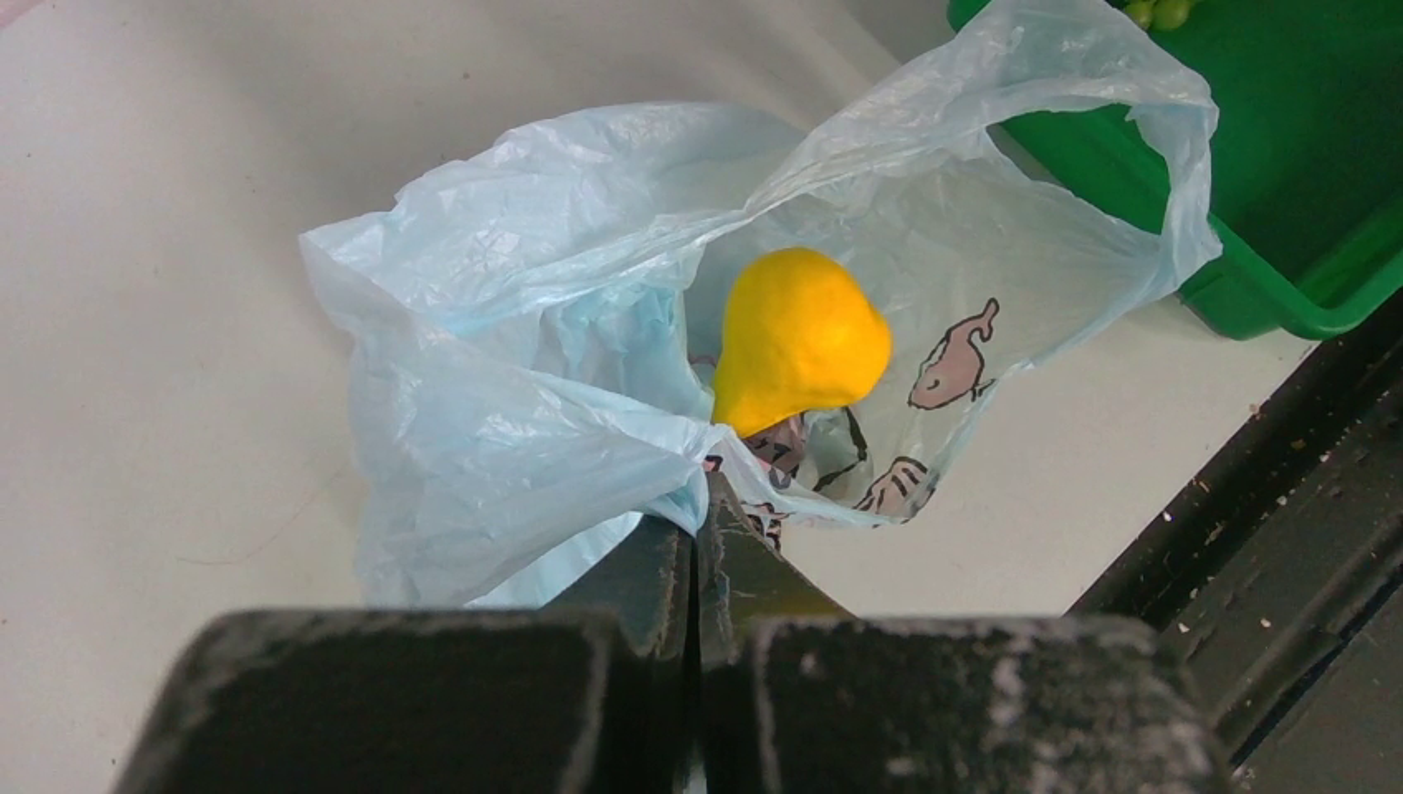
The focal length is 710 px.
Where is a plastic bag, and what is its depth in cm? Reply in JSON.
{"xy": [523, 293], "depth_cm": 22.4}
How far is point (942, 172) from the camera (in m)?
0.359
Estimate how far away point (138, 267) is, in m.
0.420
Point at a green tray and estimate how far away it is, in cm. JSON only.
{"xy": [1297, 58], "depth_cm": 41.2}
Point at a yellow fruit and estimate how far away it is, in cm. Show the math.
Pixel: (806, 334)
Opposite edges: (719, 357), (874, 308)
Size in pixels = sqrt((874 - 719)**2 + (357 - 308)**2) = 163 px
Real size ~ 6.8 cm
Distance from the camera = focal length * real size / size in pixels = 710 * 6.8 / 163 = 29.6 cm
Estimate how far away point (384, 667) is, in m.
0.033
